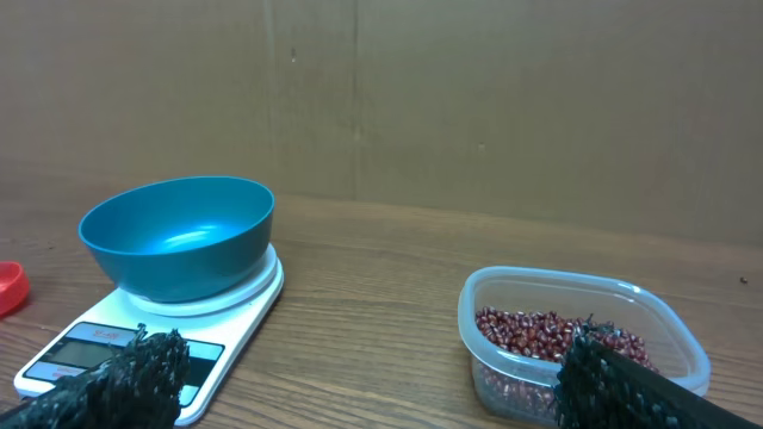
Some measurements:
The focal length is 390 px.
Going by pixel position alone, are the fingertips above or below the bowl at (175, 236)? below
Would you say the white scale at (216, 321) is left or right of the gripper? left
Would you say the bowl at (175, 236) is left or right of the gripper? left
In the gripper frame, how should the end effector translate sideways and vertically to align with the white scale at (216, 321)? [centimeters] 14.4 centimeters left / 15.8 centimeters down
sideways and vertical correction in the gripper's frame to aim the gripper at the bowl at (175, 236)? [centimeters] 22.5 centimeters left / 12.9 centimeters down
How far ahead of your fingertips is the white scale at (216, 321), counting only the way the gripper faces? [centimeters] 19.7 centimeters
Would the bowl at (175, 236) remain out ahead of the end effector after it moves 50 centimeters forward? no
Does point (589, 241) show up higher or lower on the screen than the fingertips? higher
